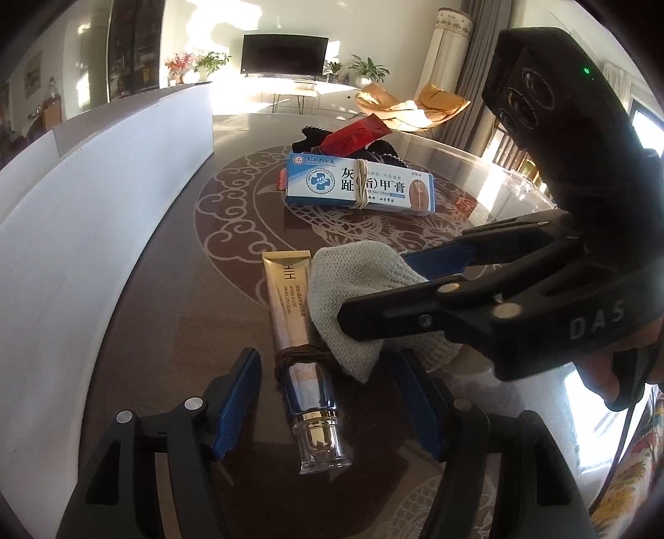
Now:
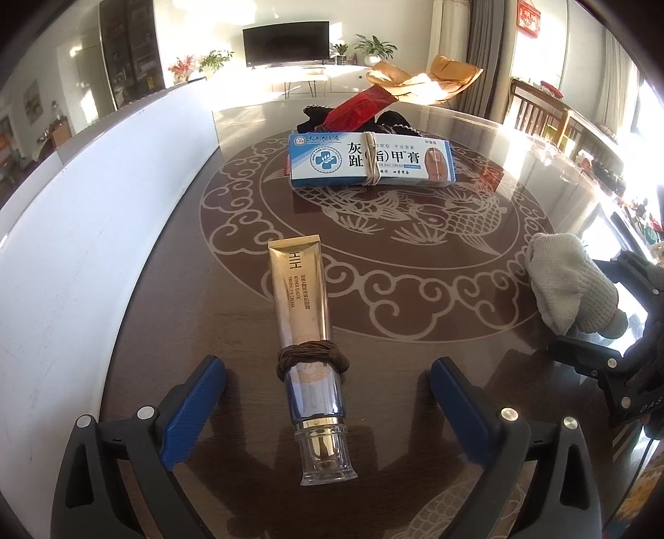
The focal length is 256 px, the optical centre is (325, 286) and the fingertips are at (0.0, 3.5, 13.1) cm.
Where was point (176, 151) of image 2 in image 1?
[177, 152]
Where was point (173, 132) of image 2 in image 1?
[177, 132]
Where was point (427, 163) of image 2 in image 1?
[411, 194]
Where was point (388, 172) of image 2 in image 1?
[375, 199]
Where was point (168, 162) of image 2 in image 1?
[169, 162]
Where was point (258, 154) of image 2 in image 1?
[251, 166]
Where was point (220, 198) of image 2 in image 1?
[215, 204]
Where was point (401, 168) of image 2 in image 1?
[387, 196]
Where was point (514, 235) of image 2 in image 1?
[483, 265]
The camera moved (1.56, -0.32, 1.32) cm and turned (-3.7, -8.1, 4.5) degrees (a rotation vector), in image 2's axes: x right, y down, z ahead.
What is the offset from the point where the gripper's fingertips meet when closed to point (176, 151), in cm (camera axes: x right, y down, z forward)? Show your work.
In image 1: (177, 152)
Lens distortion: significant, but it mostly cancels in the depth
With the camera's turn undone = (177, 152) rotated by (3.7, 8.1, -4.5) degrees = (208, 151)
Disparity in x = 208 - 176 = 32 px
Pixels from centre = 208 - 325 = -117 px
Depth = (focal length * move right - pixels from centre * move ahead) / disparity = (256 * 1.56 - (-117) * 1.32) / 32 = (399.36 - (-154.44)) / 32 = 553.8 / 32 = 17.3 cm
Right of the camera: about -13.0 cm
Down from the camera: about -11.8 cm
From the fingertips = (right, down, depth) - fingertips = (-13.0, -11.8, 17.3) - (0.0, 3.5, 13.1) = (-13.0, -15.3, 4.2) cm
If I closed now, would that point be between the fingertips? no
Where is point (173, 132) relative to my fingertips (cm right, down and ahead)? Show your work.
In image 1: (177, 132)
Lens distortion: significant, but it mostly cancels in the depth
With the camera's turn undone = (177, 132) rotated by (3.7, 8.1, -4.5) degrees = (206, 131)
Disparity in x = 206 - 173 = 33 px
Pixels from centre = 206 - 325 = -119 px
Depth = (focal length * move right - pixels from centre * move ahead) / disparity = (256 * 1.56 - (-119) * 1.32) / 33 = (399.36 - (-157.08)) / 33 = 556.44 / 33 = 16.9 cm
Right of the camera: about -13.7 cm
Down from the camera: about -13.9 cm
From the fingertips = (right, down, depth) - fingertips = (-13.7, -13.9, 16.9) - (0.0, 3.5, 13.1) = (-13.7, -17.4, 3.8) cm
If I closed now, would that point be between the fingertips? no
